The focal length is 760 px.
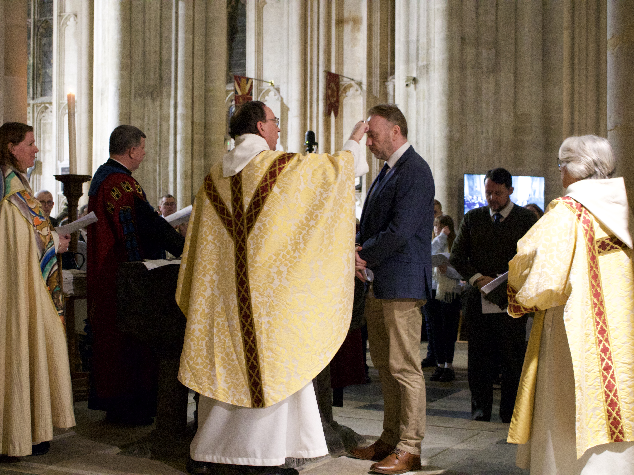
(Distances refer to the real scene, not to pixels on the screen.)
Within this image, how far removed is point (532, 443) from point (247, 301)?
4.40 feet

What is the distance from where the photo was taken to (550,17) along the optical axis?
1202 cm

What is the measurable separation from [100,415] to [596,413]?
10.5 ft

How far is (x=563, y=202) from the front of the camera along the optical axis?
3.05 m

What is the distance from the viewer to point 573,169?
313cm

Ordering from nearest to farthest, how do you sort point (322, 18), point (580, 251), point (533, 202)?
1. point (580, 251)
2. point (533, 202)
3. point (322, 18)

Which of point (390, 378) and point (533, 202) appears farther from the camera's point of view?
point (533, 202)

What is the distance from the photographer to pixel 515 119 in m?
11.4

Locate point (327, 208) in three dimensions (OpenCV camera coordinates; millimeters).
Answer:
(48, -130, 3439)

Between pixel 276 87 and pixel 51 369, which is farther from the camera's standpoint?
pixel 276 87

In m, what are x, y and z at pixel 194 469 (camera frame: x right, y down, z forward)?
(-0.57, 1.07, 3.52)

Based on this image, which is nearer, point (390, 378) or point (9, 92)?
point (390, 378)

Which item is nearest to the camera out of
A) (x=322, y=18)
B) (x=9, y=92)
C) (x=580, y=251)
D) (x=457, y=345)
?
(x=580, y=251)

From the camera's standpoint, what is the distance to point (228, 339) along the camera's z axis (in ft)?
11.3

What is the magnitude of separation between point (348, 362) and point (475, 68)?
24.5 feet

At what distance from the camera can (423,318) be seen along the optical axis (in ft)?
26.9

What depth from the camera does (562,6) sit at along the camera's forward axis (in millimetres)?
11927

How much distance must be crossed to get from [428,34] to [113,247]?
7.75 m

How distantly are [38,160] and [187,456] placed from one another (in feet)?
72.0

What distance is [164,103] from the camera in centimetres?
1086

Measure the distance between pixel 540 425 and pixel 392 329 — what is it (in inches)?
33.3

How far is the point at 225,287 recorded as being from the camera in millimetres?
3461

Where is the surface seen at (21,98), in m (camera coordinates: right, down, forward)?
(-2.47, -1.16, 6.35)
